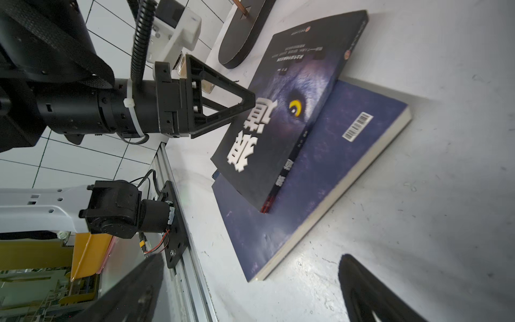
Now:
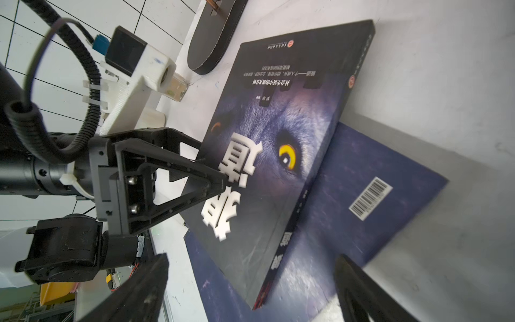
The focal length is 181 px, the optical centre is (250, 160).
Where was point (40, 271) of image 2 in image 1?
[96, 221]
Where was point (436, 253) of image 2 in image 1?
[430, 160]
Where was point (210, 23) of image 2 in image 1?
[240, 25]
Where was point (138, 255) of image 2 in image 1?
[169, 223]
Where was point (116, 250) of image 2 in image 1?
[151, 216]
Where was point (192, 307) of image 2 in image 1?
[221, 256]
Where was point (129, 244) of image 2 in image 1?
[163, 212]
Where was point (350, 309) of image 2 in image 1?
on the gripper
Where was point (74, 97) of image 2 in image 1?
hidden
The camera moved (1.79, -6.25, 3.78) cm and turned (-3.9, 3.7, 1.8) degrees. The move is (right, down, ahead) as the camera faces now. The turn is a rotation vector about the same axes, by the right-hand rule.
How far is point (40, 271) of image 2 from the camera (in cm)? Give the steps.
Match in image 1: (96, 221)
Lens distortion: small, but non-square pixels can throw off triangulation
Depth by eye ≈ 24.3 cm
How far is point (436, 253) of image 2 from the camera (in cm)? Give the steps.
Match in image 1: (430, 160)
Lens distortion: small, but non-square pixels can throw off triangulation
Depth by eye ≈ 10.2 cm
